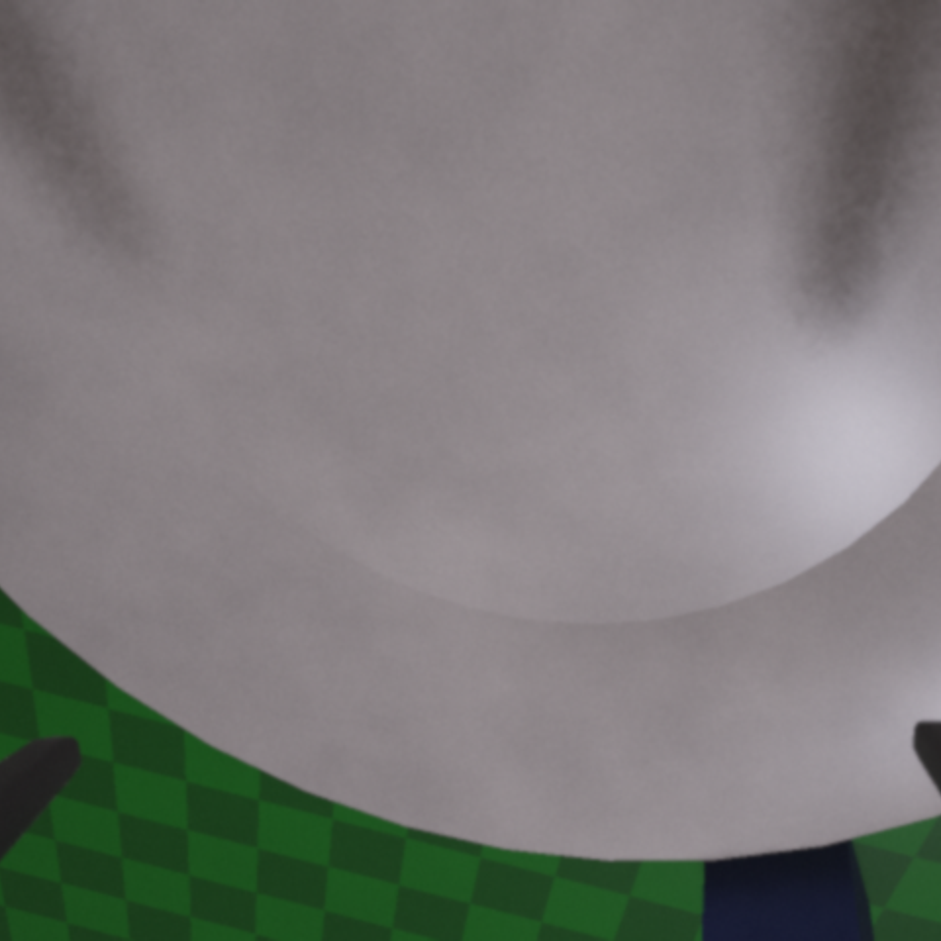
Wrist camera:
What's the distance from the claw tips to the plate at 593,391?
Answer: 69 mm
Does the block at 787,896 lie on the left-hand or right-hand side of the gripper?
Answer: right
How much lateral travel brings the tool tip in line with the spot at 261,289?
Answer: left by 45 mm
